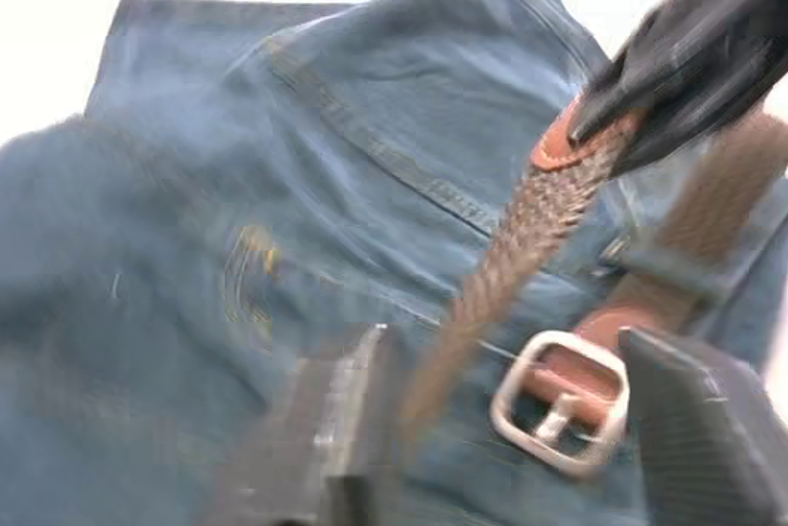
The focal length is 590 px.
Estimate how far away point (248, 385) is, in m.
0.215
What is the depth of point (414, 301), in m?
0.234
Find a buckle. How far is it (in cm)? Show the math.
Location: (541, 441)
Edge pixels: (511, 367), (623, 434)
Apparent span = sqrt((623 - 511)^2 + (434 - 367)^2) = 131 px
True span: about 4.6 cm
Distance from the camera = focal length * true span / apparent span = 590 * 4.6 / 131 = 20.7 cm
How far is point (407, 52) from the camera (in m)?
0.299
